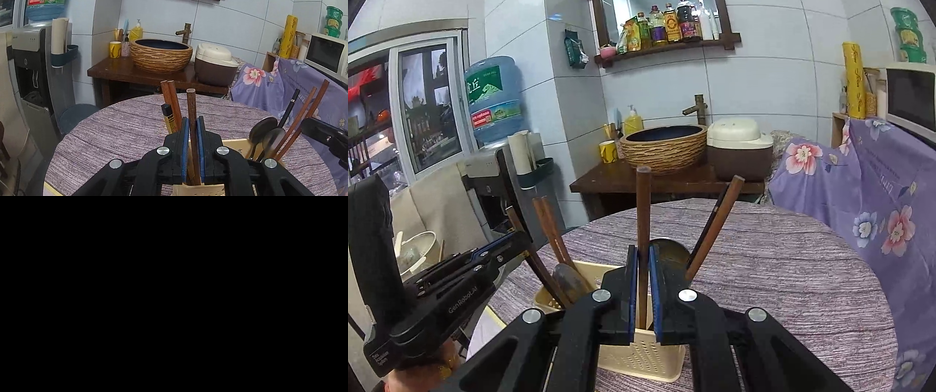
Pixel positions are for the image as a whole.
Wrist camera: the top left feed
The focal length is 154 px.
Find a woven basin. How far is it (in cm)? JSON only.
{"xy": [161, 56], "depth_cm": 75.3}
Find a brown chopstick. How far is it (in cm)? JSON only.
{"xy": [192, 112], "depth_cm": 13.3}
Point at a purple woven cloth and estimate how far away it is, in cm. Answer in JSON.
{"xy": [122, 129], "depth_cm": 37.6}
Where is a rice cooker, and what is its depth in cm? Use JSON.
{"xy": [215, 67], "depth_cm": 73.9}
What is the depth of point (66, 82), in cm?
69.7
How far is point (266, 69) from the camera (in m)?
1.274
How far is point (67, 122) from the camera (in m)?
0.606
